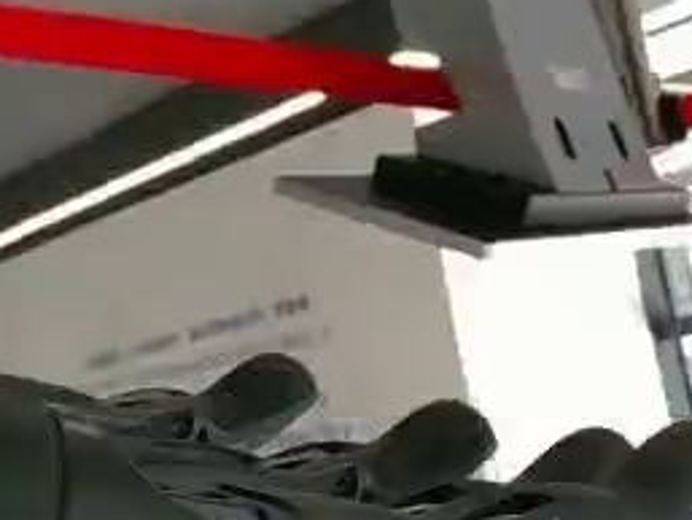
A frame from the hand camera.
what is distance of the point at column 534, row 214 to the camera about 1.142 meters
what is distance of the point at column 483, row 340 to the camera about 3.424 meters
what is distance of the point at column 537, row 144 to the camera about 1.203 meters
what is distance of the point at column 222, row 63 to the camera about 1.108 meters
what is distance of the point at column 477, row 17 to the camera about 1.245 meters
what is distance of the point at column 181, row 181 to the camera about 4.230 meters
